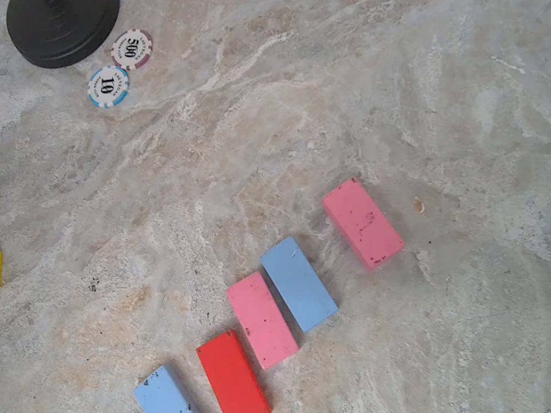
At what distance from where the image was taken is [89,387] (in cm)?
27.4

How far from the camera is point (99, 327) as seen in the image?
11.36 inches

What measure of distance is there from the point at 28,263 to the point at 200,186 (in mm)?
163

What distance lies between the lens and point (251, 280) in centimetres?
27.3

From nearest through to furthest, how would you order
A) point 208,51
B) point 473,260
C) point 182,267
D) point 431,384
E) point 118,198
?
point 431,384, point 473,260, point 182,267, point 118,198, point 208,51

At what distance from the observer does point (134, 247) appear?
30.7cm

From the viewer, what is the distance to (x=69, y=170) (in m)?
0.338

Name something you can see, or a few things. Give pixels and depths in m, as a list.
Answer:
- marble table (488, 131): 0.304 m

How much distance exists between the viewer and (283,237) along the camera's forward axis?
295 millimetres

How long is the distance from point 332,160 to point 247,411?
18.6 centimetres

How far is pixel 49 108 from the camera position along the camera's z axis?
362 mm

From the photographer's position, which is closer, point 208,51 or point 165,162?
point 165,162

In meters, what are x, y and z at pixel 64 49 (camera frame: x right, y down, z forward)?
(-0.200, -0.135, 0.364)

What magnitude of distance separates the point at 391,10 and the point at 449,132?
0.114 meters

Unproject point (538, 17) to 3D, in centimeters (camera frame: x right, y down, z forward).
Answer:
(20.1, -13.3, 32.8)

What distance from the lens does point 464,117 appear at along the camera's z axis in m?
0.309

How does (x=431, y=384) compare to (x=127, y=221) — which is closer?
(x=431, y=384)

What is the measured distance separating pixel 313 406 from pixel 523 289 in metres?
0.160
